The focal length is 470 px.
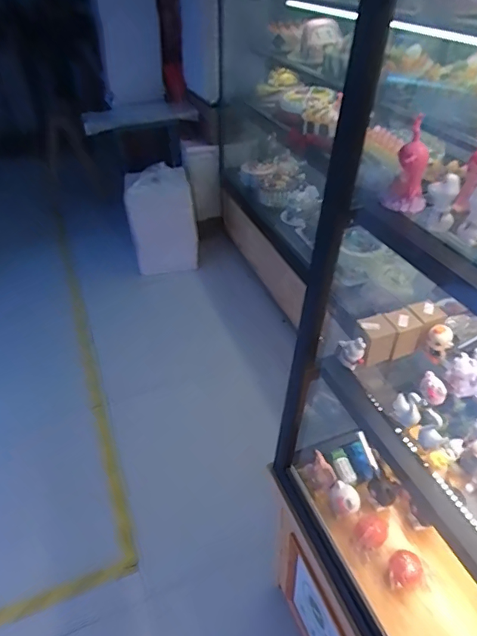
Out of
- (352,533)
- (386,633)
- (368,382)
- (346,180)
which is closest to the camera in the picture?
(346,180)

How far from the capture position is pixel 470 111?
1.272 metres

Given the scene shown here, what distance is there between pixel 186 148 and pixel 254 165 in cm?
45.9

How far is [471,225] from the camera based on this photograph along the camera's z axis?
55.7cm

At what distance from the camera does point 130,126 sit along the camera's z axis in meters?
2.575

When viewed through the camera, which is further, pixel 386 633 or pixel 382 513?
pixel 382 513

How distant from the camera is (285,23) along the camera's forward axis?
7.619ft

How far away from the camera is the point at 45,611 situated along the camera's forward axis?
1.305 m

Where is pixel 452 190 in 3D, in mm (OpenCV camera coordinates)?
(257, -153, 561)

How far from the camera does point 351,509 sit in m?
0.879

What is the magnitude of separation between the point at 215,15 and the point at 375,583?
258.9 centimetres

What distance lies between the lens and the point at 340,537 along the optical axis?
0.890 metres

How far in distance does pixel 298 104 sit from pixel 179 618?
2.097 meters

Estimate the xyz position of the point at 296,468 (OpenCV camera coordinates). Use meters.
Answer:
(0.122, 0.314, 0.980)

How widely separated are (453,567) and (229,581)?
0.793 metres

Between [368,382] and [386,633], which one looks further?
[368,382]

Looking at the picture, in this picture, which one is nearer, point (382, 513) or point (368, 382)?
point (382, 513)

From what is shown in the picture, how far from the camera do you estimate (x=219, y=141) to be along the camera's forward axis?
8.847 ft

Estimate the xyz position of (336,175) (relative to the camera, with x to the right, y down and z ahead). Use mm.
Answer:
(131, -191, 627)

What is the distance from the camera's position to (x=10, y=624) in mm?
1274

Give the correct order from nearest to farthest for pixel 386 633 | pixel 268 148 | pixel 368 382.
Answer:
pixel 386 633 → pixel 368 382 → pixel 268 148

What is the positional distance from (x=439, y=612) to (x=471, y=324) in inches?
20.01

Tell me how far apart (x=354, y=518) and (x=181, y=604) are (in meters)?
0.783
